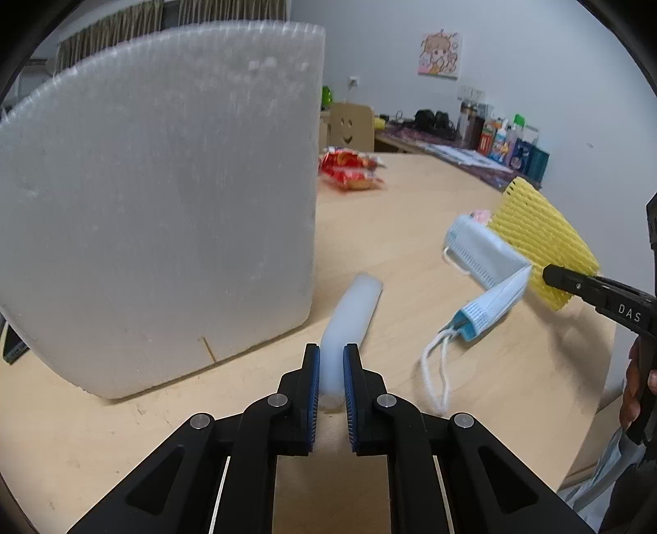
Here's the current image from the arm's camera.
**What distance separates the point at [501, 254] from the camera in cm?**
18.1 centimeters

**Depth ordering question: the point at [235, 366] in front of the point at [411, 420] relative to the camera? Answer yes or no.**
No

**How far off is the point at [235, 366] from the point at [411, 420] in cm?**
10.0 centimeters

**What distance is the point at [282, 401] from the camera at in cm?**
7.5 centimeters

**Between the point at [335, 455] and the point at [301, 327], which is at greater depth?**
The point at [301, 327]

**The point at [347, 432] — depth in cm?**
11.1 centimeters

